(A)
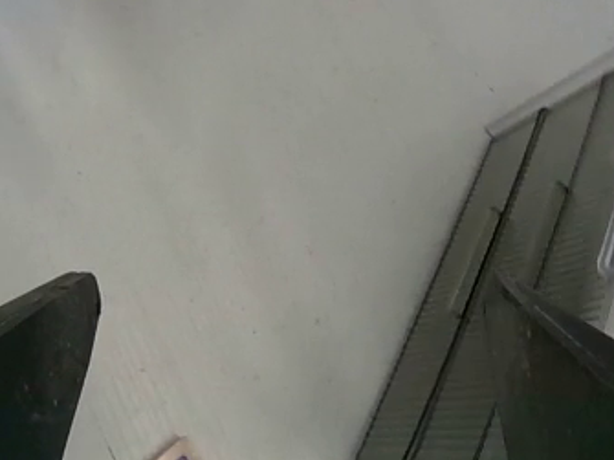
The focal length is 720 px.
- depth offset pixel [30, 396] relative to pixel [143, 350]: -24.1 cm.
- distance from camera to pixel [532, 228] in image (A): 37.0 cm.
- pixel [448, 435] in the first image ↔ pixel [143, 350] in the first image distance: 15.2 cm.
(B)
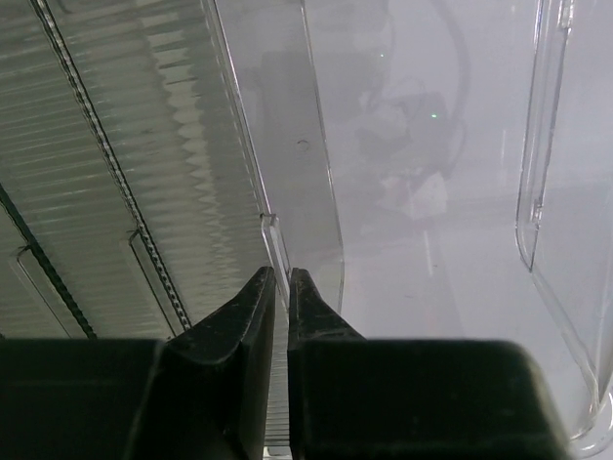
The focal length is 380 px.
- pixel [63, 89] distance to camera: 12.4 cm.
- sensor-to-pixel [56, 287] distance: 16.2 cm.
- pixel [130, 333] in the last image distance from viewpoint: 17.4 cm.
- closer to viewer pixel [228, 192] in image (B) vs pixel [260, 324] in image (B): Pixel [260, 324] in image (B).
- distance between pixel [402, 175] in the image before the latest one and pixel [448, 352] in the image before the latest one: 12.4 cm.
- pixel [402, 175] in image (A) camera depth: 44.7 cm.
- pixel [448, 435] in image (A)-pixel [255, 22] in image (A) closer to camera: Pixel [448, 435] in image (A).
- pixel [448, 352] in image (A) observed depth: 37.3 cm.
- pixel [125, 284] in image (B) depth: 15.9 cm.
